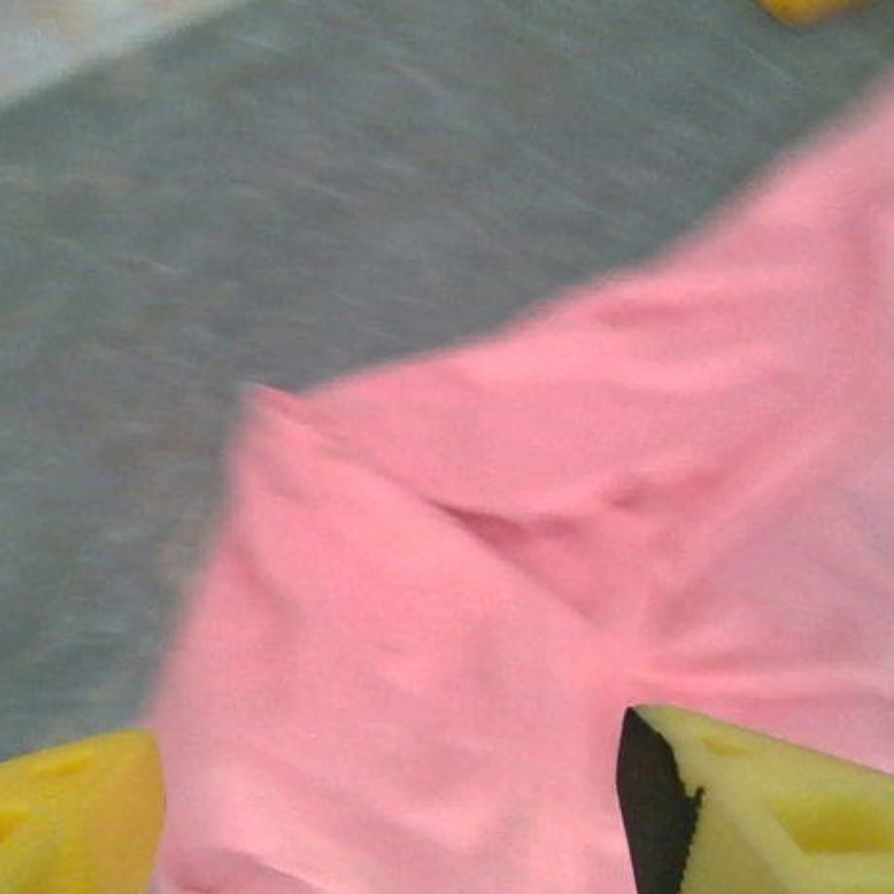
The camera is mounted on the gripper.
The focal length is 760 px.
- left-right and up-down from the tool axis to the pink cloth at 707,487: right 5.0 inches; down 2.7 inches
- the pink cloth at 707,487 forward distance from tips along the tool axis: 8.0 inches
